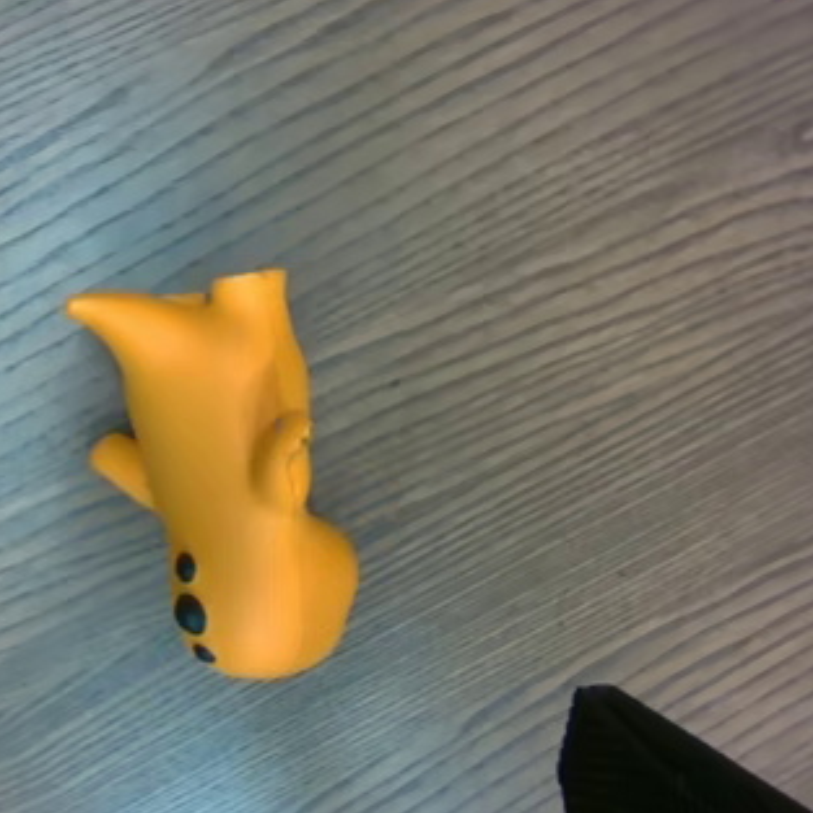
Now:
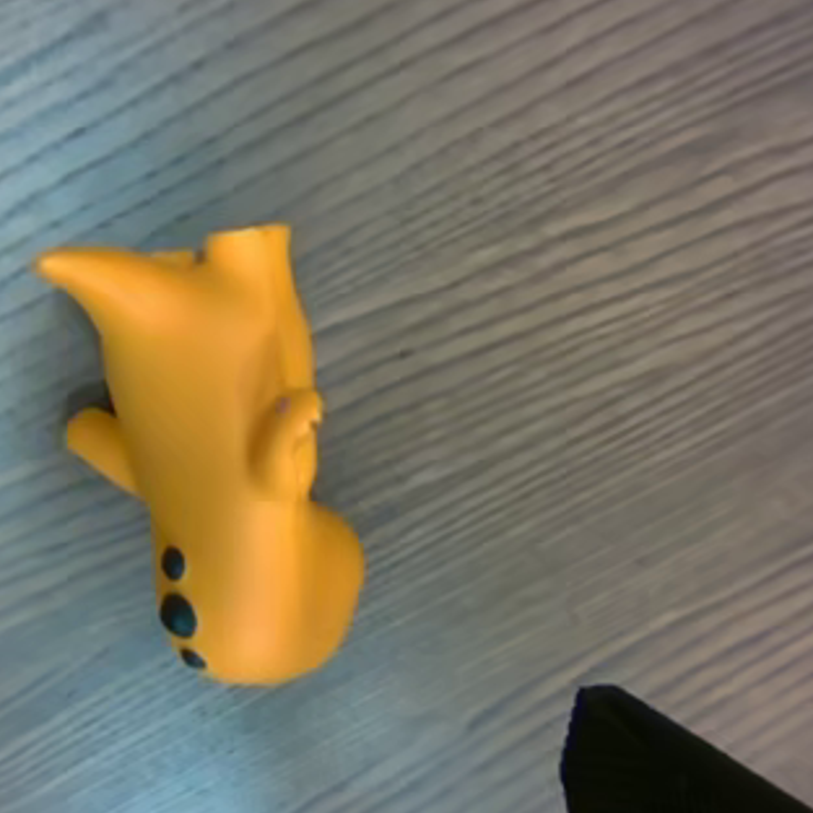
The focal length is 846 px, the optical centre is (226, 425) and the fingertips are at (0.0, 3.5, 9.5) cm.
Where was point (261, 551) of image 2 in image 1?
[263, 555]
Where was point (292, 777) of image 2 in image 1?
[300, 774]
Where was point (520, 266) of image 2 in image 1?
[499, 302]
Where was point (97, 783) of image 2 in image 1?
[120, 777]
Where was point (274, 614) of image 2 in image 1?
[276, 613]
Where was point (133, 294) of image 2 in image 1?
[149, 332]
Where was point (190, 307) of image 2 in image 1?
[199, 342]
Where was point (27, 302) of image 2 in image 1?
[57, 340]
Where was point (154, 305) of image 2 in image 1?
[167, 341]
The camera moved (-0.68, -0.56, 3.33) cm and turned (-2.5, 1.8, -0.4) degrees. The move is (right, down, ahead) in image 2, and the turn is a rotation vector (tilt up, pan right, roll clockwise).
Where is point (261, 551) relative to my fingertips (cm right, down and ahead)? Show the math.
In image 1: (263, 555)
Lens distortion: small
Corrected for the turn = (263, 555) rotated by (2.5, -1.8, 0.4) degrees = (235, 518)
Disparity in y = 518 - 551 = -33 px
Pixels from centre = 518 - 425 = 93 px
Depth = (focal length * move down - pixels from centre * move ahead) / disparity = (846 * (-0.56) - 93 * 3.33) / (-33) = (-473.76 - 309.69) / (-33) = -783.45 / (-33) = 23.7 cm
Right of the camera = (x - centre x) * depth / focal length = (261 - 226) * 23.7 / 846 = 1.0 cm
Down from the camera = (y - centre y) * depth / focal length = (551 - 425) * 23.7 / 846 = 3.5 cm
From the fingertips = (right, down, depth) - fingertips = (1.0, 3.5, 23.7) - (0.0, 3.5, 9.5) = (1.0, 0.0, 14.2) cm
Would closing now pinch that exact spot? no
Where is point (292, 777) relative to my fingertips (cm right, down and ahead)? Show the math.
In image 1: (300, 774)
Lens distortion: small
Corrected for the turn = (300, 774) rotated by (2.5, -1.8, 0.4) degrees = (270, 731)
Disparity in y = 731 - 777 = -46 px
Pixels from centre = 731 - 425 = 306 px
Depth = (focal length * move down - pixels from centre * move ahead) / disparity = (846 * (-0.56) - 306 * 3.33) / (-46) = (-473.76 - 1018.98) / (-46) = -1492.74 / (-46) = 32.5 cm
Right of the camera = (x - centre x) * depth / focal length = (292 - 226) * 32.5 / 846 = 2.5 cm
Down from the camera = (y - centre y) * depth / focal length = (777 - 425) * 32.5 / 846 = 13.5 cm
From the fingertips = (right, down, depth) - fingertips = (2.5, 13.5, 32.5) - (0.0, 3.5, 9.5) = (2.5, 10.0, 23.0) cm
Would closing now pinch that exact spot? no
